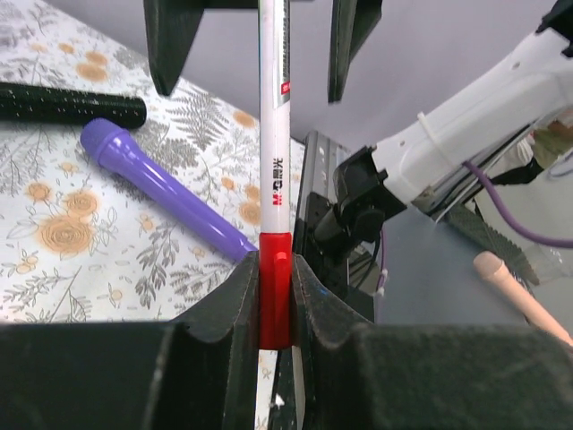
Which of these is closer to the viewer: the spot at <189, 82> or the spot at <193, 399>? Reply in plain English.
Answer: The spot at <193, 399> is closest.
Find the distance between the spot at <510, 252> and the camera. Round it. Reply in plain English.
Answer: That's 31 inches.
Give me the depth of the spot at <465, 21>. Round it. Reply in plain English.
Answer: The camera is 21 inches from the spot at <465, 21>.
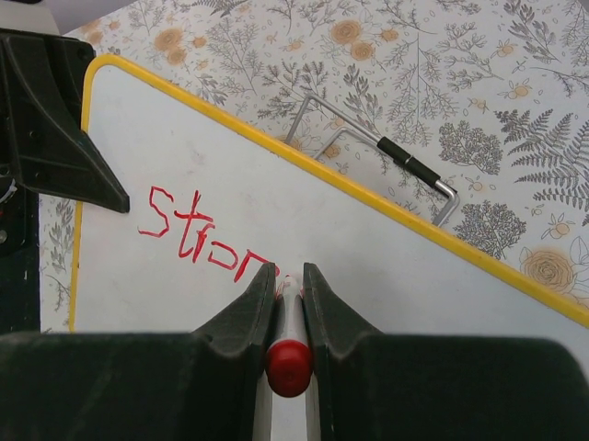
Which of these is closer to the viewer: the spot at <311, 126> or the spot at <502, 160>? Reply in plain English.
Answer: The spot at <502, 160> is closest.
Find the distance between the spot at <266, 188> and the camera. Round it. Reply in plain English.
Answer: That's 8 inches.
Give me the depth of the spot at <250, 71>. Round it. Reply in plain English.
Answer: The camera is 19 inches from the spot at <250, 71>.
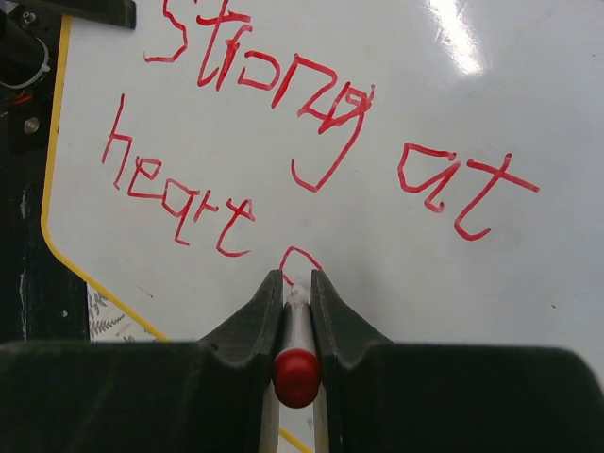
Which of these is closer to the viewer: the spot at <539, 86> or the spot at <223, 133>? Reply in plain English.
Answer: The spot at <539, 86> is closest.
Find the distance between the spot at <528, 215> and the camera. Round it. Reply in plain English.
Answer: That's 6 inches.
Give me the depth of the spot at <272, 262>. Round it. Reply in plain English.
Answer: The camera is 8 inches from the spot at <272, 262>.
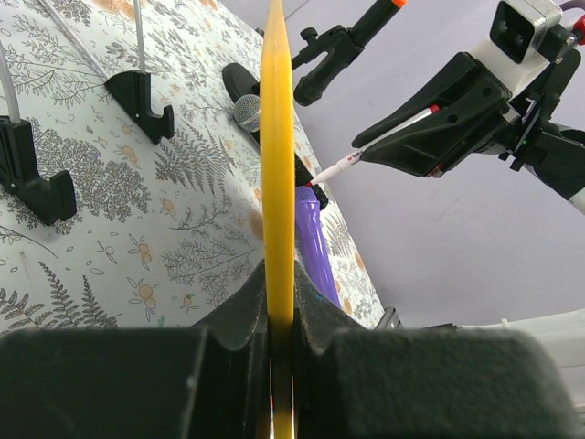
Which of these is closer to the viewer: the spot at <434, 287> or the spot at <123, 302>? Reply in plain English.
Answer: The spot at <123, 302> is closest.
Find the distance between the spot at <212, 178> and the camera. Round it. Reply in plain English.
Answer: That's 17 inches.
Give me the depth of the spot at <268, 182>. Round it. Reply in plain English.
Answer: The camera is 3 inches from the spot at <268, 182>.
